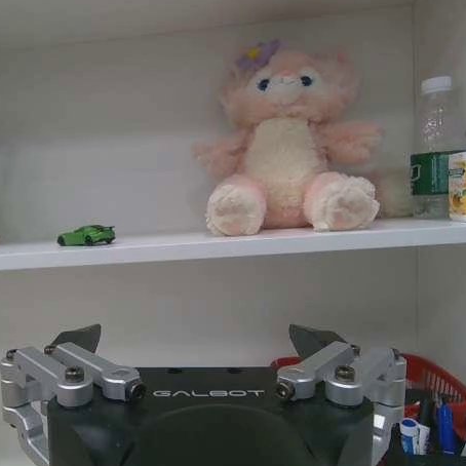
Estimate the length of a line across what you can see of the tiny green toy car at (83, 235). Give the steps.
Physical span ≈ 7.8 cm
Endpoints: (57, 236), (115, 234)
Span in the image = √((115 - 57)² + (236 - 234)²) = 58 px
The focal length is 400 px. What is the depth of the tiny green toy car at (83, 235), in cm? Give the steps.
Distance = focal length · physical span / span in the image = 400 · 7.8 / 58 = 53.8 cm
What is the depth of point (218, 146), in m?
0.570
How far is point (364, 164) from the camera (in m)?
0.643
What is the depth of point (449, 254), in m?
0.568
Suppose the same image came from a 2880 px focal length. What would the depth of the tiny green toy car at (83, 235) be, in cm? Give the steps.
Distance = focal length · physical span / span in the image = 2880 · 7.8 / 58 = 387.3 cm
